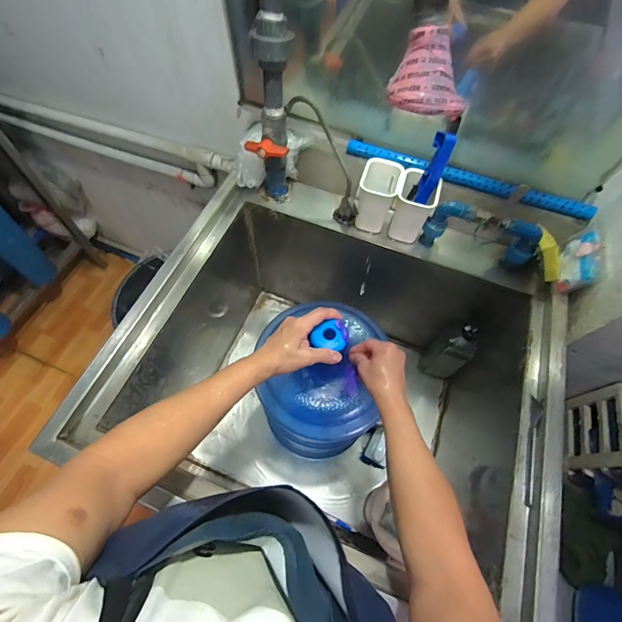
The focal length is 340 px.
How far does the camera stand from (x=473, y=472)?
91.9 cm

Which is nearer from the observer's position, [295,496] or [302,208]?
[295,496]

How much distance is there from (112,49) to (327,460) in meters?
1.087

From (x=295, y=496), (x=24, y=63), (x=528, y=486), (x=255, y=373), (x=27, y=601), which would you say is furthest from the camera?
(x=24, y=63)

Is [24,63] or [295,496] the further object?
[24,63]

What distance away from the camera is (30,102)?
998 millimetres

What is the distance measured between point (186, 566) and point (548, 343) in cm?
61.8

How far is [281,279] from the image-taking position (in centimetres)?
103.7

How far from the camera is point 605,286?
566mm

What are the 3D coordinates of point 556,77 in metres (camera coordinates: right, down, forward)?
(0.365, -0.348, 0.512)

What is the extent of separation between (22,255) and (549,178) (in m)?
1.488

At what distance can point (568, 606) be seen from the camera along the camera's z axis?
1.993ft

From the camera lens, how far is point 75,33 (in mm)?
771

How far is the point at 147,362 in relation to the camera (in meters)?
0.591

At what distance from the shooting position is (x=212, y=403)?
1.342ft

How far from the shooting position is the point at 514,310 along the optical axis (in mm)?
684

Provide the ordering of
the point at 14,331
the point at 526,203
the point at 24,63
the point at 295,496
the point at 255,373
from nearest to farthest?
1. the point at 295,496
2. the point at 255,373
3. the point at 526,203
4. the point at 24,63
5. the point at 14,331

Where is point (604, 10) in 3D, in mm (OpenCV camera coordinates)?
(1194, -1222, 1400)

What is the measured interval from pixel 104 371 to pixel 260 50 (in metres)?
0.555

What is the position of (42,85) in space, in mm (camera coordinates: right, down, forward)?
(-738, -619, 945)

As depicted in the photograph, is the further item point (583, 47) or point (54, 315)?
point (54, 315)

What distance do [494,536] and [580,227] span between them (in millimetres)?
551

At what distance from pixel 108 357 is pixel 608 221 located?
0.874 meters
